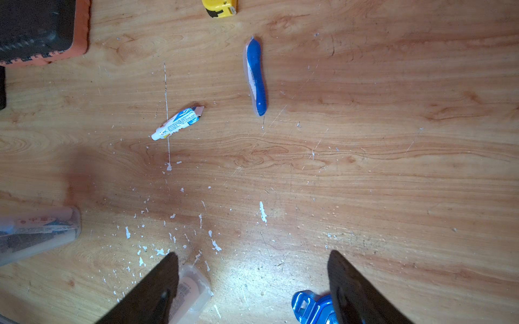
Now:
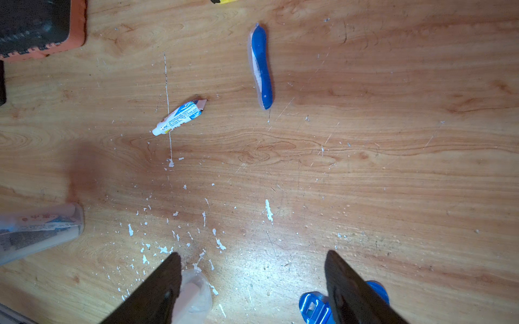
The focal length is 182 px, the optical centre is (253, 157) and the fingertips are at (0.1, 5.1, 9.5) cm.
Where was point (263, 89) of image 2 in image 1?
[258, 97]
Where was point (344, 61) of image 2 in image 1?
[332, 73]
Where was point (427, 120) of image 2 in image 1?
[408, 126]
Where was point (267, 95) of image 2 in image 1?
[261, 102]
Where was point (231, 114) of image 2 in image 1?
[227, 120]
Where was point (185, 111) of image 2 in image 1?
[183, 117]
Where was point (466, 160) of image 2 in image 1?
[443, 164]
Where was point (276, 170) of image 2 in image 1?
[269, 173]
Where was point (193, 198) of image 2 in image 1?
[190, 200]
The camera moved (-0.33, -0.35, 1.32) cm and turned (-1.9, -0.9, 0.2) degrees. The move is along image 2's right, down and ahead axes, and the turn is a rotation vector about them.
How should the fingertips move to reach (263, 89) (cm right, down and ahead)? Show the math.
Same point in image 1: (258, 97)
Lens distortion: small
Corrected for the turn = (258, 97) rotated by (1.9, 0.9, -0.2) degrees = (261, 90)
Disparity in x = 261 - 263 = -2 px, too small to triangulate
Depth by eye ~ 24.3 cm
Right of the camera ~ 1.3 cm
Down from the camera ~ -8.5 cm
From the fingertips = (right, down, depth) - fingertips = (1.3, -8.5, 24.3) - (0.1, 5.1, 9.5) = (1.2, -13.6, 14.8) cm
Between the fingers? no
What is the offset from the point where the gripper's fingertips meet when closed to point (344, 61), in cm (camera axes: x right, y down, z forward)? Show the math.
Same point in image 1: (332, 73)
Lens distortion: small
Corrected for the turn = (332, 73) rotated by (1.9, 0.9, -0.2) degrees = (336, 65)
Disparity in x = 336 - 344 = -8 px, too small to triangulate
Depth by eye ~ 22.6 cm
Right of the camera ~ 11.3 cm
Down from the camera ~ -11.1 cm
From the fingertips = (right, down, depth) - fingertips = (11.3, -11.1, 22.6) - (0.1, 5.1, 9.5) = (11.2, -16.2, 13.1) cm
Between the fingers? no
